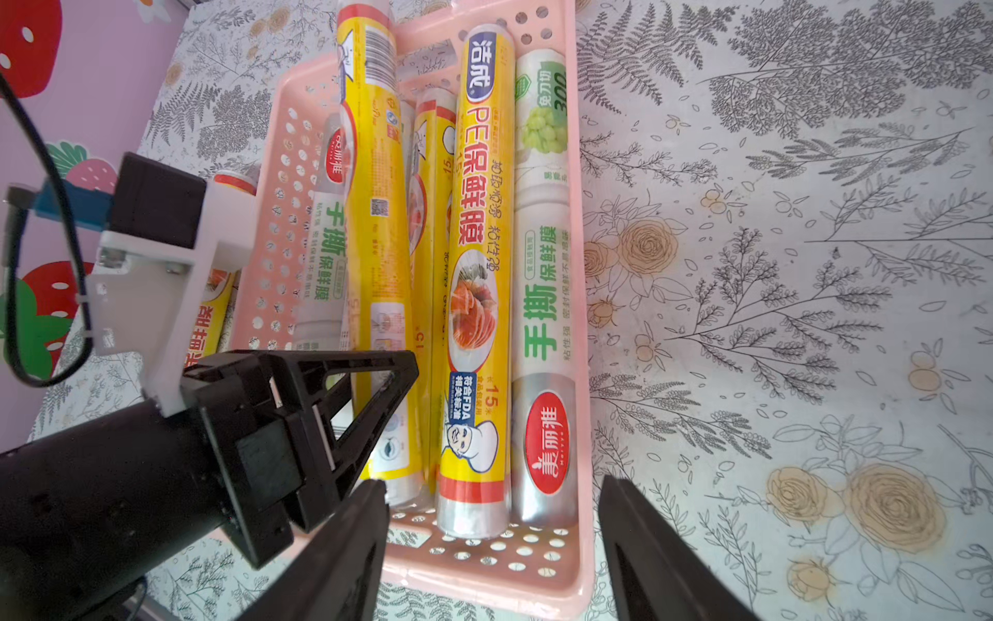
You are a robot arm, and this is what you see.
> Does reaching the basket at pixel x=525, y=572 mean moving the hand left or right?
Should be right.
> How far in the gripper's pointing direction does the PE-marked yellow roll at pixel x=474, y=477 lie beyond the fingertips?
6.5 centimetres from the fingertips.
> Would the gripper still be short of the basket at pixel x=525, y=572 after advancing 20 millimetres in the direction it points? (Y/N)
Y
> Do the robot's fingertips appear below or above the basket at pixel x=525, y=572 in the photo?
The robot's fingertips appear above the basket at pixel x=525, y=572 in the photo.
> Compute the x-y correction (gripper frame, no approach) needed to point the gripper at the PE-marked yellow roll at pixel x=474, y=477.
Go 1.0 centimetres left and 7.1 centimetres down.
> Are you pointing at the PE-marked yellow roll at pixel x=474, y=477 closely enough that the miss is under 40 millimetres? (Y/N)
N
